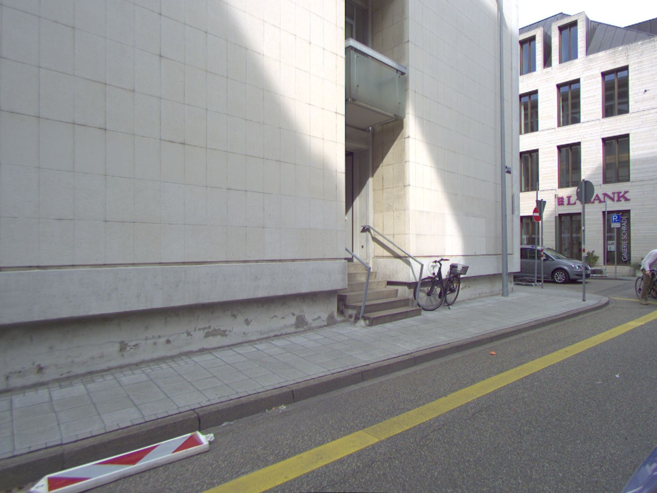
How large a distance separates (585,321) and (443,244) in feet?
10.7

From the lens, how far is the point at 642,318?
8.29 m

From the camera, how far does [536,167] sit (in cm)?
2849

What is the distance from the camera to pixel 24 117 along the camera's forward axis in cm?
424

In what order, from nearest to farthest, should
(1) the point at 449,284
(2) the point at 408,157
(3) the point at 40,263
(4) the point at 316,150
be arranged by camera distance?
(3) the point at 40,263
(4) the point at 316,150
(2) the point at 408,157
(1) the point at 449,284

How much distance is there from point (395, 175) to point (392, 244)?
149 centimetres

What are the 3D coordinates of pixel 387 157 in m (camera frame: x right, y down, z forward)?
(1.36, -1.92, 9.15)

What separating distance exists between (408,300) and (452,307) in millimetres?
1263

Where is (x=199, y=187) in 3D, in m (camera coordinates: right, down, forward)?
(-1.71, -0.76, 5.51)

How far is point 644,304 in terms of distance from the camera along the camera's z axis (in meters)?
10.1

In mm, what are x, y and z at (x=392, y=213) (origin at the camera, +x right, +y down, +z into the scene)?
(1446, -709, 9083)

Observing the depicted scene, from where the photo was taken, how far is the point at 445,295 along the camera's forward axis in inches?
384

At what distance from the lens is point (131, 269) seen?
4.91 m

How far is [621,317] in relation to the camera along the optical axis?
849 centimetres

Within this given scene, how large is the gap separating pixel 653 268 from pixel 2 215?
13.3m

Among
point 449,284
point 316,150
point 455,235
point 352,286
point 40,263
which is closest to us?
point 40,263

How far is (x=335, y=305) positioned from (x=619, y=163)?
22.7 meters

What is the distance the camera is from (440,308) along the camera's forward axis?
888 cm

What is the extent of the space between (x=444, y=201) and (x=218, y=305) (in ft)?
19.8

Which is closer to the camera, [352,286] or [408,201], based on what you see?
[352,286]

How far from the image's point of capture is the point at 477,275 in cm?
1096

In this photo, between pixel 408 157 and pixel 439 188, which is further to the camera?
pixel 439 188

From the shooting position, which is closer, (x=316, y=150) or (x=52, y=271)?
(x=52, y=271)
